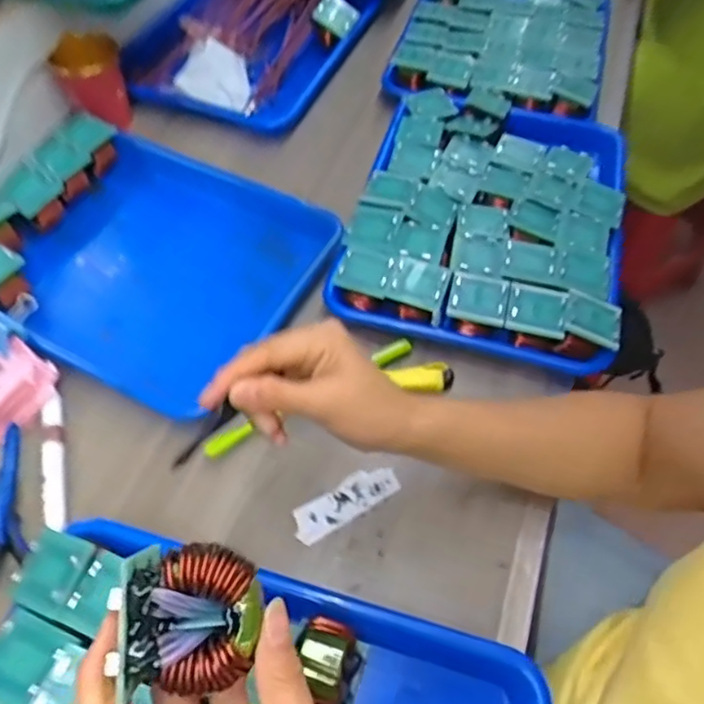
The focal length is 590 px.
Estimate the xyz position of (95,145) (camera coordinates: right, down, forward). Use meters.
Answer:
(-0.269, -0.217, 0.619)

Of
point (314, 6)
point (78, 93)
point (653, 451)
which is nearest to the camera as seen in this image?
point (653, 451)

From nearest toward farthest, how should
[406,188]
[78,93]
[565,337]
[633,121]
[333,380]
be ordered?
[333,380] < [565,337] < [406,188] < [78,93] < [633,121]

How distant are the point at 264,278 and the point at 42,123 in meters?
0.321

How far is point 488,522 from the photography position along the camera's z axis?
0.442 metres

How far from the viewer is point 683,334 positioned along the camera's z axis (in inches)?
61.79

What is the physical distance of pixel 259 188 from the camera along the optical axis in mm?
592

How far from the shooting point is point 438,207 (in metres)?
0.548

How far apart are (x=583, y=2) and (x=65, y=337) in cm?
74.5

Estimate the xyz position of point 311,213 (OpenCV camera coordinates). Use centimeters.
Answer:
(-3.9, -13.6, 57.6)

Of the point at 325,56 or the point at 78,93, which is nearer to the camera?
the point at 78,93

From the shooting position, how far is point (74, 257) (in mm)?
580

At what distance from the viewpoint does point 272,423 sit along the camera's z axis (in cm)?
31.7

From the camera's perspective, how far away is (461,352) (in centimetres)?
50.0

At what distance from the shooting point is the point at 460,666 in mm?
373

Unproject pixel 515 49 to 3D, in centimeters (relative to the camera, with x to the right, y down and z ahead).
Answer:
(19.5, -36.1, 70.4)

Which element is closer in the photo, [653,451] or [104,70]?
[653,451]

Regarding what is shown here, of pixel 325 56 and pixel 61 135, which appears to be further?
pixel 325 56

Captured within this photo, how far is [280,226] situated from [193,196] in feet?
0.356

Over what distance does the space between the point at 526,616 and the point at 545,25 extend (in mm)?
704

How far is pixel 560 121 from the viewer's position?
67.3cm

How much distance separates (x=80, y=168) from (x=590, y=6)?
656mm

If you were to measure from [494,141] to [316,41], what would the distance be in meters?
0.355
